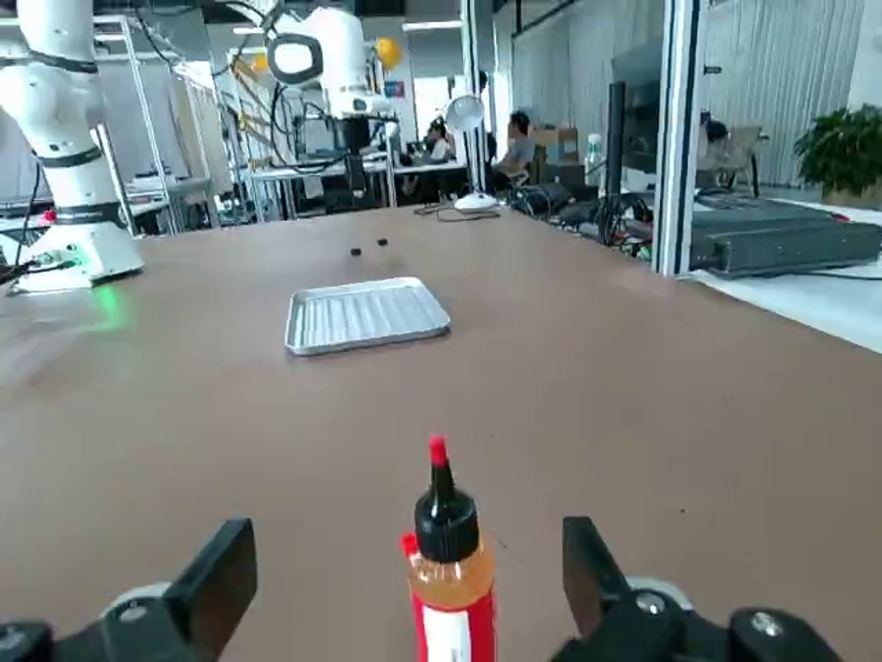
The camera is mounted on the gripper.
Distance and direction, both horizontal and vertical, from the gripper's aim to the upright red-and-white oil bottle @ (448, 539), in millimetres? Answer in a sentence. The end effector points straight at the upright red-and-white oil bottle @ (448, 539) after shifting 10 millimeters to the right and 20 millimeters down.
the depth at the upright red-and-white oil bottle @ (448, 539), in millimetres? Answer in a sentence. The depth at the upright red-and-white oil bottle @ (448, 539) is 184 millimeters.
